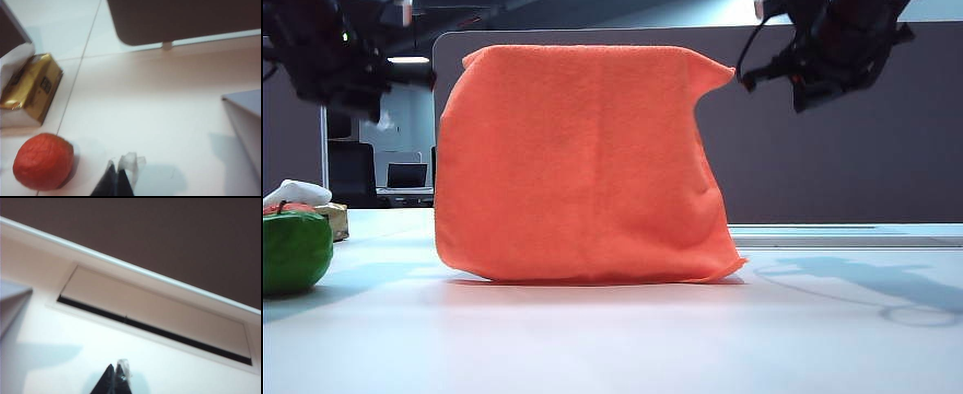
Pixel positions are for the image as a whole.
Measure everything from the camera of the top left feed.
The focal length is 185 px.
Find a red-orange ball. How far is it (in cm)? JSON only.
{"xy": [42, 161], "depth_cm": 22.1}
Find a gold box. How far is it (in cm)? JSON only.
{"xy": [32, 88], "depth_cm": 32.3}
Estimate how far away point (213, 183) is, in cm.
23.2
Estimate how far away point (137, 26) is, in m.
0.358
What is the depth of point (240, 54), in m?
0.350
